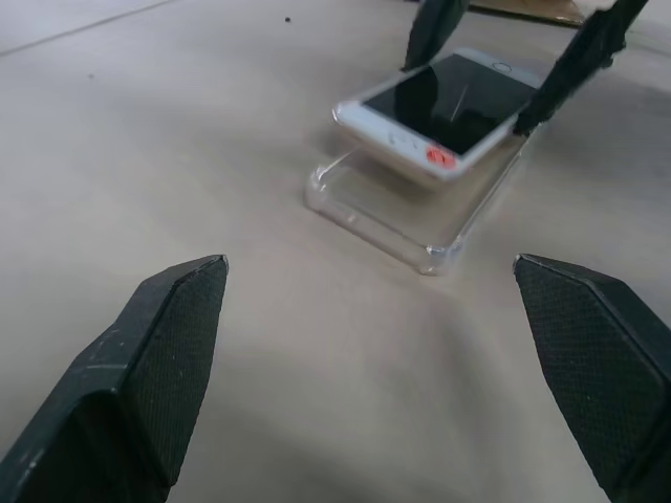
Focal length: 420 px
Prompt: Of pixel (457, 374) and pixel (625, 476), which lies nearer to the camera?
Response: Pixel (625, 476)

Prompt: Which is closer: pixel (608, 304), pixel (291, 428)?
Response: Pixel (608, 304)

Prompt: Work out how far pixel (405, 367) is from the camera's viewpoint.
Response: 11.1 centimeters

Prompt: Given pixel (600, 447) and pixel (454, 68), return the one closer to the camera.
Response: Pixel (600, 447)

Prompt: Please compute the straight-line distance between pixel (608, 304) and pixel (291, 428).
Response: 7.0 centimeters

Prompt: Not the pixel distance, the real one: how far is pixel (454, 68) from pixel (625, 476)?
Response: 19.1 centimeters

